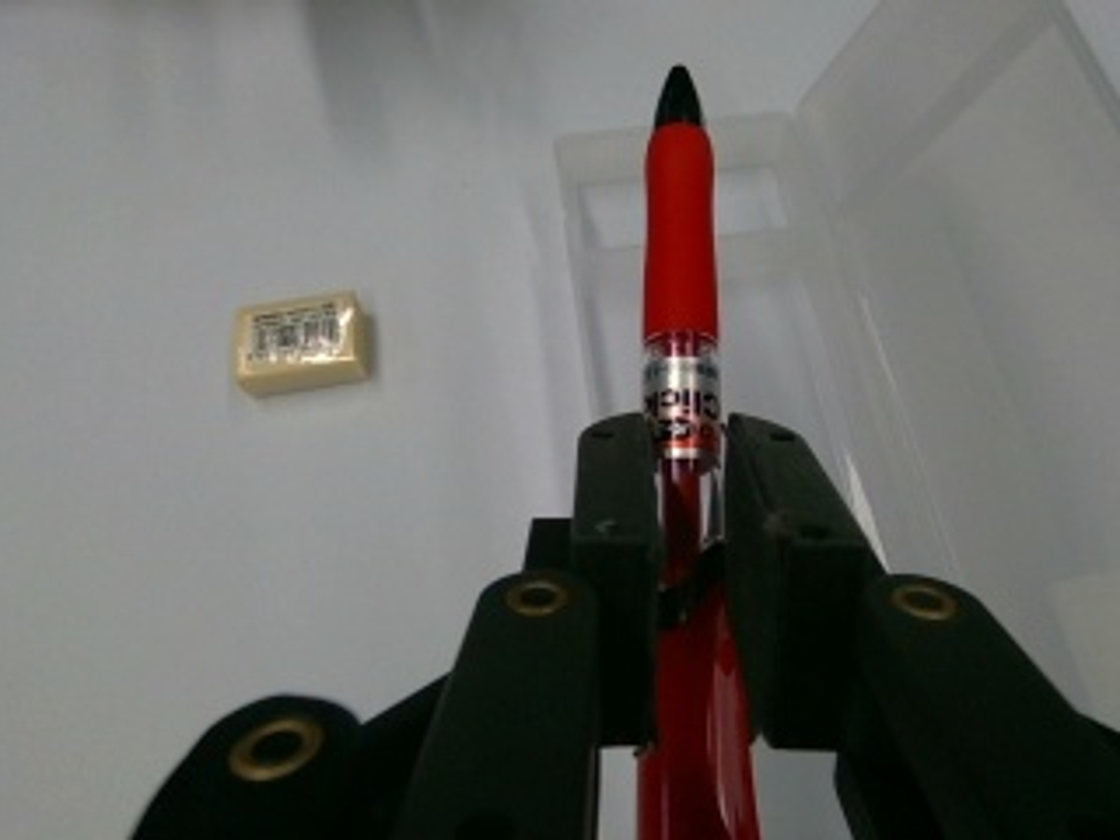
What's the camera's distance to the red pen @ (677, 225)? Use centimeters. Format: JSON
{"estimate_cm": 10}
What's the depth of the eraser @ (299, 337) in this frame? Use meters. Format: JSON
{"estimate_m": 0.20}
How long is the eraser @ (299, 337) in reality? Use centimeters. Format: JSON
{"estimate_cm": 3}
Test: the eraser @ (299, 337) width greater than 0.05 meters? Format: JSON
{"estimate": false}
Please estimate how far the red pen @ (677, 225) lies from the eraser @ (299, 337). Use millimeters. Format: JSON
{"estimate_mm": 139}
